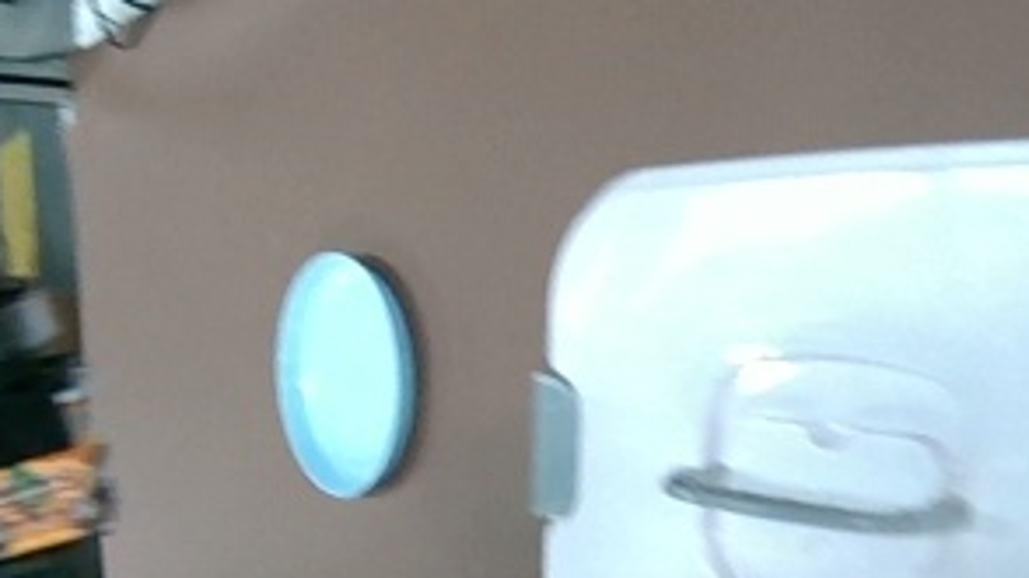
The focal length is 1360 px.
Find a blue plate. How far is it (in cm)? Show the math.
Pixel: (341, 334)
Endpoints: (346, 257), (346, 495)
Apparent size = 495 - 257 = 238 px
Real size ≈ 18.2 cm
Distance = focal length × real size / apparent size = 1360 × 18.2 / 238 = 104.0 cm
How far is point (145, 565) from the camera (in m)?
1.428
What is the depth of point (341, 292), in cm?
103.0
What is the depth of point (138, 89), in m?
1.343
